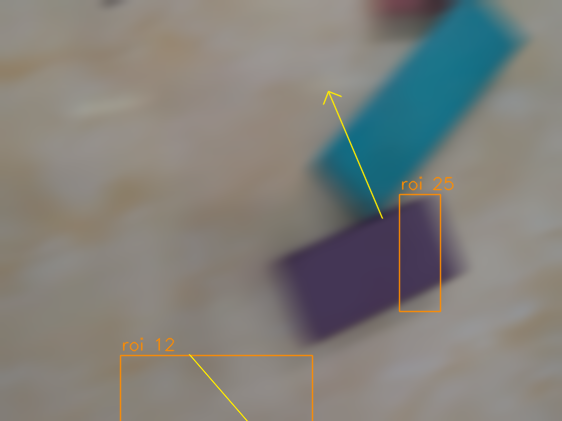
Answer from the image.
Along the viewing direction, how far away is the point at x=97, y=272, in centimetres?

14.1

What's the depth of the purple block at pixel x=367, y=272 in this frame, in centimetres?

14.1

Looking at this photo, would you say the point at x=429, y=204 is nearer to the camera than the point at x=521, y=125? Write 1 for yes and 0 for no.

1

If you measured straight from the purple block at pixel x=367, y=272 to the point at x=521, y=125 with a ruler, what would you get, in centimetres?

9.3

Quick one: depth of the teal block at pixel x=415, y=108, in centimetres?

14.6

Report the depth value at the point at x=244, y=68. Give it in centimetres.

15.3

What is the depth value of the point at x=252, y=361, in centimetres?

14.8

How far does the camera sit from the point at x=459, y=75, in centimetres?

14.9

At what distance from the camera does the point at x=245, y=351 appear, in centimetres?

14.7

